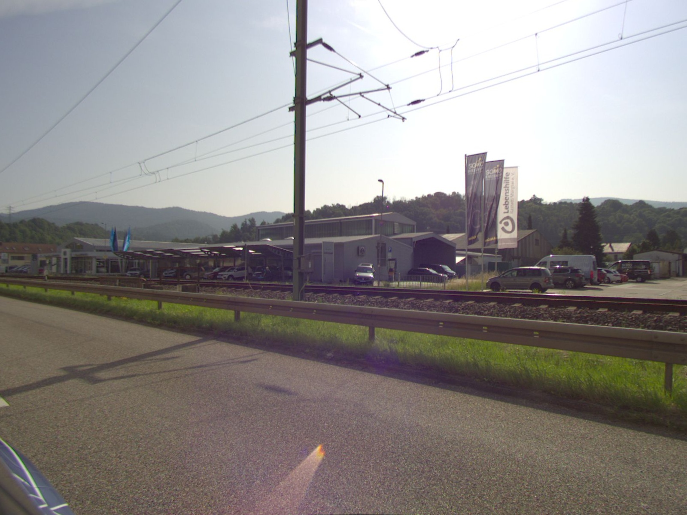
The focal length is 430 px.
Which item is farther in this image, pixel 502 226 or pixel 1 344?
pixel 502 226

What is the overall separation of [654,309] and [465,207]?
20726mm

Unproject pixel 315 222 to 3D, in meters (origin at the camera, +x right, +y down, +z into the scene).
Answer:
(-3.95, -4.89, 62.47)

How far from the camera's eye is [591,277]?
110 feet

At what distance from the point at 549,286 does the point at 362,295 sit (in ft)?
58.4

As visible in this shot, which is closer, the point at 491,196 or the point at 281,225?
the point at 491,196

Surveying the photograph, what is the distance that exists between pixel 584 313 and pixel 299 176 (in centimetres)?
815

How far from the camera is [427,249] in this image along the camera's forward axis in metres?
63.2

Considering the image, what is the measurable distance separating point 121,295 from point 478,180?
71.7ft

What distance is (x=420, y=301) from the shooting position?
1158 centimetres

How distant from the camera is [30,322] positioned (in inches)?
468

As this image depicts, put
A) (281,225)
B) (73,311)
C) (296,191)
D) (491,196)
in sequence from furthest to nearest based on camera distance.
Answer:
(281,225) → (491,196) → (73,311) → (296,191)

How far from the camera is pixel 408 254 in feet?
167

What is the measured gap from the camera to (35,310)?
49.8ft

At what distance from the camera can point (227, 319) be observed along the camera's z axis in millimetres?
9785

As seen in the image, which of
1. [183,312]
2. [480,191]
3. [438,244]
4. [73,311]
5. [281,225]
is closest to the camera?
[183,312]

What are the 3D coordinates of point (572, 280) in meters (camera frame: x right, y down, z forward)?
(17.42, 1.72, 31.78)

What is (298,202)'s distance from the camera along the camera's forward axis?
12.5 meters

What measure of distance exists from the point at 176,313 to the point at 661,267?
7235 cm

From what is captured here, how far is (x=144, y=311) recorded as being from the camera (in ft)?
40.4

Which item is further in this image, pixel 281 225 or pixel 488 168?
pixel 281 225

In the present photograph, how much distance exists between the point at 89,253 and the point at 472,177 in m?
73.0

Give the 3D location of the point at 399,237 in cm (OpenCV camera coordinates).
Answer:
(719, -256, 5442)
